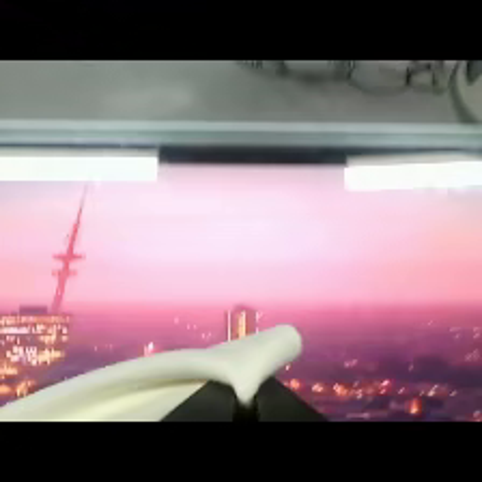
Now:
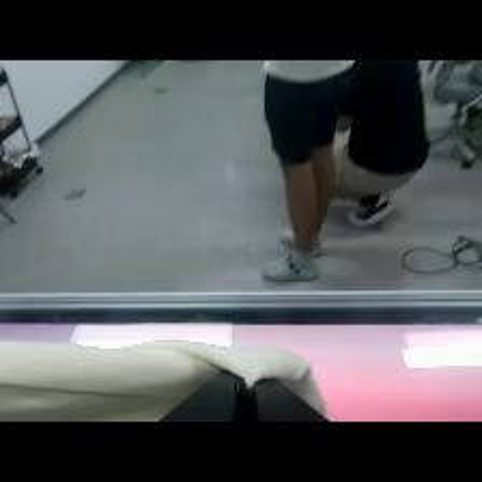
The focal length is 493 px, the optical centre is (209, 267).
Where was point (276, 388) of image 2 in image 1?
on the gripper
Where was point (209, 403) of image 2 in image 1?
on the gripper
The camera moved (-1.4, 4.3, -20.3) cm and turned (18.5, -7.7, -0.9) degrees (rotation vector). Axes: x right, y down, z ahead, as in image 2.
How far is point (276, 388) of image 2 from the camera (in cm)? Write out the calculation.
Match in image 1: it moves with the camera, so can't triangulate
Estimated depth ~ 13.7 cm
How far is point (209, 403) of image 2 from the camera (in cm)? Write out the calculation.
Match in image 1: it moves with the camera, so can't triangulate
Estimated depth ~ 12.4 cm
